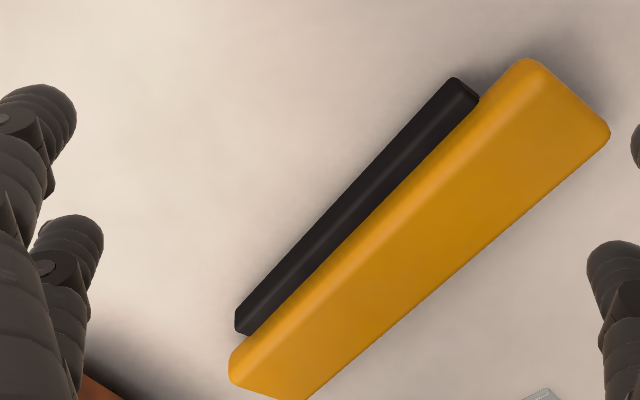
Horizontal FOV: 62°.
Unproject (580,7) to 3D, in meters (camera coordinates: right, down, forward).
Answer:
(0.102, -0.076, 0.208)

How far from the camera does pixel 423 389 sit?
1.058ft

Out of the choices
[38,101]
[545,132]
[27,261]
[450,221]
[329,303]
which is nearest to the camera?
[27,261]

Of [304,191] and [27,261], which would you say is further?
[304,191]

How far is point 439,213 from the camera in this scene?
225 mm

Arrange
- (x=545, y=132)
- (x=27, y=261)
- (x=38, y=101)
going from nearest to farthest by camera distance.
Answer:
(x=27, y=261) < (x=38, y=101) < (x=545, y=132)

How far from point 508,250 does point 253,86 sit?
15.0 centimetres

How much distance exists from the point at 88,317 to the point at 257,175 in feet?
0.434

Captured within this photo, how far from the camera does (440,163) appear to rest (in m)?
0.216

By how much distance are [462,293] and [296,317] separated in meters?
0.091

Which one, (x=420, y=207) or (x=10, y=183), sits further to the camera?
(x=420, y=207)

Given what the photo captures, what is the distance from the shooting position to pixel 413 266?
24.3cm

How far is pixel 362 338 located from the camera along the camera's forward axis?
27.1cm

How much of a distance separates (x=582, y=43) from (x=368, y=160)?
0.329 feet

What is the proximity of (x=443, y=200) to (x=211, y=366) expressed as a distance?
0.607ft

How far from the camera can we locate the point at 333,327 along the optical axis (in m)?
0.263

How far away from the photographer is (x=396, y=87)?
0.749ft

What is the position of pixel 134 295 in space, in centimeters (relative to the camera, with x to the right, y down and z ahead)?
(-10.4, 5.3, 29.7)

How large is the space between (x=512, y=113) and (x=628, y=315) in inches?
4.01

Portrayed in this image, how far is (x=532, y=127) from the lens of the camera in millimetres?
204

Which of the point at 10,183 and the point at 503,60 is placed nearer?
the point at 10,183

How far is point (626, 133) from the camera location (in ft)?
0.765

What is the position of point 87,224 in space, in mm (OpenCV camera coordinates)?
(-63, 7, 143)
